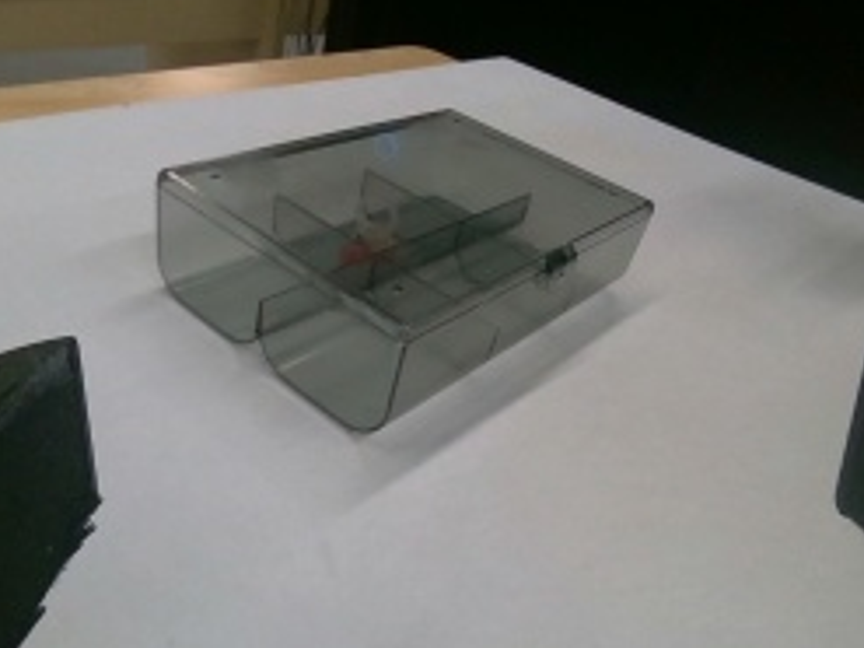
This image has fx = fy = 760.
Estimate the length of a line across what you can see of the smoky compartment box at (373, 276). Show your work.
Real span ≈ 20.0 cm
Endpoints: (196, 315), (648, 218)
Span in the image = √((648 − 196)² + (315 − 218)²) = 462 px
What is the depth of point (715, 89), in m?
1.02
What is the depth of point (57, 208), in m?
0.34
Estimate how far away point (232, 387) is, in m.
0.26
